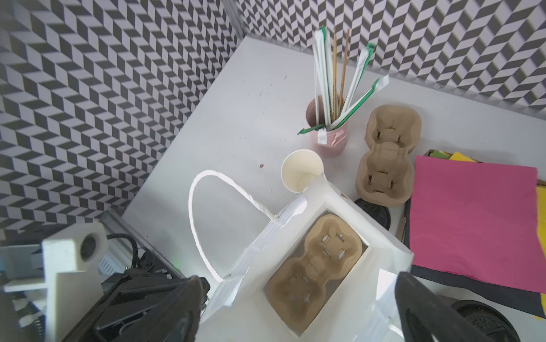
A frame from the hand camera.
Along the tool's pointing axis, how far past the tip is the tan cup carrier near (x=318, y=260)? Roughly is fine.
9 inches
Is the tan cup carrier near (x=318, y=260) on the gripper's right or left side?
right
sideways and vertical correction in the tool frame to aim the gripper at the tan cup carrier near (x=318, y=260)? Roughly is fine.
3 inches to the right; 9 inches down
